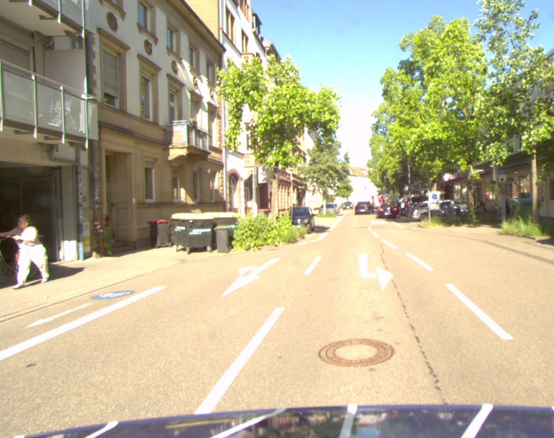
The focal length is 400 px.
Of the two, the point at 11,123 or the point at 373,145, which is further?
the point at 373,145

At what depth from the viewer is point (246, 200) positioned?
29804mm

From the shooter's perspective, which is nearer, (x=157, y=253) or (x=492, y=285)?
(x=492, y=285)

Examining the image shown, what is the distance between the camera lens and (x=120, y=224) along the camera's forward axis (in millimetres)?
15662

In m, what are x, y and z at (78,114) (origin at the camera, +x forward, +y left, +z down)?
(11.09, 4.75, -2.64)

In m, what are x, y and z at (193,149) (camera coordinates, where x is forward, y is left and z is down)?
(18.20, 3.34, -3.01)

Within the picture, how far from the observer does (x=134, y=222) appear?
1566cm

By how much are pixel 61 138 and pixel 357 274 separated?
7.55 meters

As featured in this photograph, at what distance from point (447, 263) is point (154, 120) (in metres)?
13.0

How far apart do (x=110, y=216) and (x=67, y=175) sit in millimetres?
3023

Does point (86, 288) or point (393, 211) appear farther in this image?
point (393, 211)

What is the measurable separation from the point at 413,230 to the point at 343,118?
365 inches

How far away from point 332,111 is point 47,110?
856 centimetres

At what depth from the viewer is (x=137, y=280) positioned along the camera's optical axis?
10.8 meters

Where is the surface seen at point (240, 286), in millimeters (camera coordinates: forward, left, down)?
(8828, 645, 1429)

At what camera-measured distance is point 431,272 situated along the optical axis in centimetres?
883

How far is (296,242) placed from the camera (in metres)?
17.2

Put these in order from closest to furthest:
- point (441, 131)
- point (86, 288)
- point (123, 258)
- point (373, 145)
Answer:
point (86, 288), point (123, 258), point (441, 131), point (373, 145)

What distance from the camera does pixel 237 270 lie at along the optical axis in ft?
36.5

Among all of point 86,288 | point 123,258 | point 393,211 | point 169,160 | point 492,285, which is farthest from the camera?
point 393,211

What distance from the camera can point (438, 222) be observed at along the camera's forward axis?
2286 cm

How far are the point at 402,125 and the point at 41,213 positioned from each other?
32.6 metres

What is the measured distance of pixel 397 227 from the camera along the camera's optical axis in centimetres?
2334
